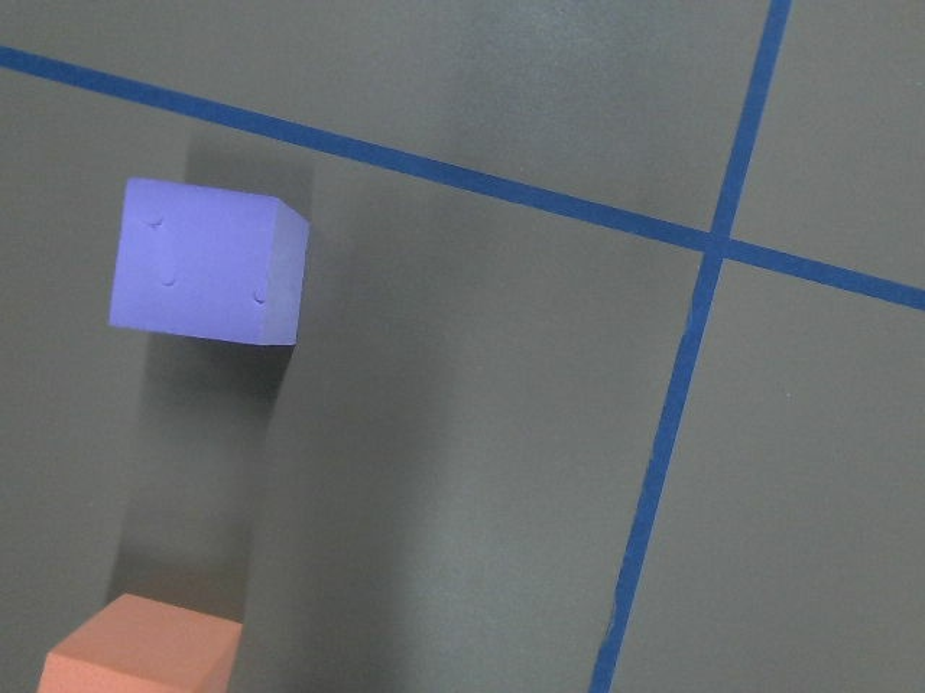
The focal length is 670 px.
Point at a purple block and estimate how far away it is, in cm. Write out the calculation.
Position in the image: (210, 266)
Edge pixels: (119, 251), (302, 275)
Size in the image = sqrt((302 - 119)^2 + (275 - 251)^2) = 185 px
Physical size ≈ 7.8 cm
Depth = focal length * physical size / size in the image = 670 * 7.8 / 185 = 28.2 cm
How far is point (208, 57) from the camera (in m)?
0.33
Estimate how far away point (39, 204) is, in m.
0.33
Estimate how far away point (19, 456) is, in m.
0.33
